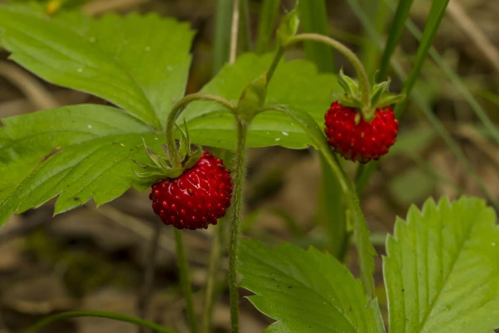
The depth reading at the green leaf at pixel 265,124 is 0.15 metres.
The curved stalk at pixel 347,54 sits 0.12 metres from the camera.
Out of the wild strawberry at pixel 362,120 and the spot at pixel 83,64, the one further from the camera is the spot at pixel 83,64.
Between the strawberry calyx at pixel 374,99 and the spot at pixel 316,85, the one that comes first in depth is the strawberry calyx at pixel 374,99.
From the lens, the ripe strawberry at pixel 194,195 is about 0.12 metres away.
